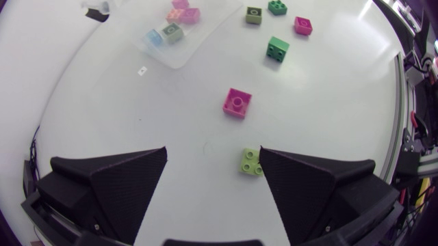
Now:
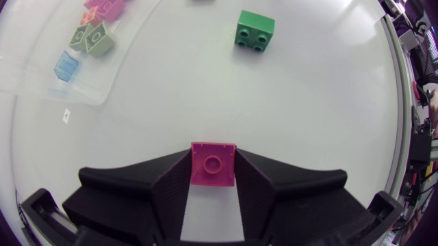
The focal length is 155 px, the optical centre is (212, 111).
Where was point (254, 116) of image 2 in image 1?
[268, 94]
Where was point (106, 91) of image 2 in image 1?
[182, 62]
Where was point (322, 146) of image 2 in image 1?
[310, 126]
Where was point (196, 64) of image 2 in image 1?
[241, 61]
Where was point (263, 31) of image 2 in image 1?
[281, 49]
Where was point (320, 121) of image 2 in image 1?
[310, 109]
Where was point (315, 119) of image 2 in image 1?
[307, 107]
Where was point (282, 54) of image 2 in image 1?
[293, 66]
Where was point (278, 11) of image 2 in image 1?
[298, 41]
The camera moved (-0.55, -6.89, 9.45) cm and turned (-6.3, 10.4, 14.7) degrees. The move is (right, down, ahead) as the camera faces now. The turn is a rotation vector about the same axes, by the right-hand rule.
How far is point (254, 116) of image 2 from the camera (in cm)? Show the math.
Same point in image 1: (268, 94)
Lens distortion: small
Without the rotation = (268, 94) rotated by (6.3, -10.4, -14.7) degrees = (231, 68)
Parallax in y = 68 - 116 = -48 px
Pixels from centre = 68 - 111 = -43 px
Depth = (focal length * move down - pixels from centre * move ahead) / parallax = (155 * (-6.89) - (-43) * 9.45) / (-48) = (-1067.95 - (-406.35)) / (-48) = -661.6 / (-48) = 13.8 cm
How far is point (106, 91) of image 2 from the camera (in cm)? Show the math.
Same point in image 1: (182, 62)
Lens distortion: too large to triangulate
Depth ≈ 14.0 cm
